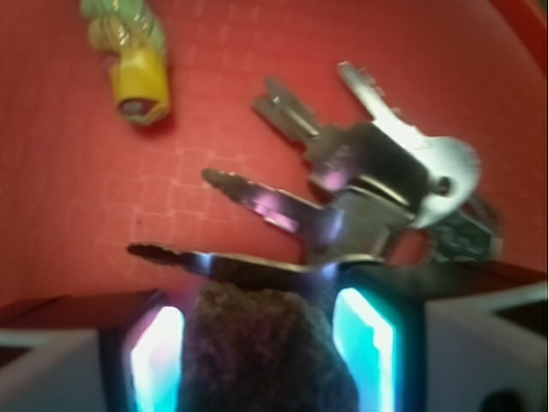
Let me know the depth of pixel <431, 29>. Roughly is fine.
around 9 cm
From the camera, how far is pixel <288, 200>? Roughly is fine.
around 7 cm
Tell me how far into the scene the keys at <377, 184> sits, measured from the camera. Roughly is fine.
around 7 cm
What's the camera's distance to pixel <29, 115>? Roughly is fine.
around 7 cm
How far back from the lens is pixel <165, 66>? Roughly is fine.
around 7 cm
Based on this photo, what's the distance between the keys at <377, 184> and pixel <288, 200>? Roughly is fine.
around 2 cm
